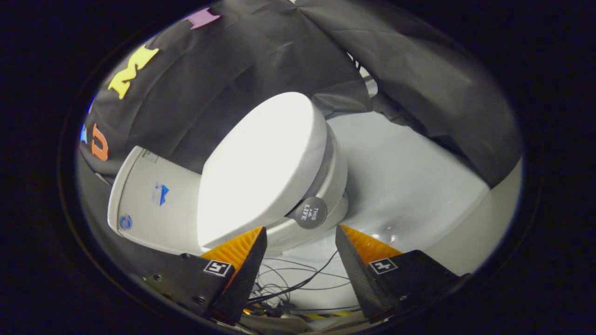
In this image, the depth of the pale floor at (409, 186) is roughly 18.0 inches.
In this image, the depth of the spot at pixel (375, 71) is roughly 15.4 inches.
In this image, the depth of the spot at pixel (352, 120) is roughly 31.7 inches.
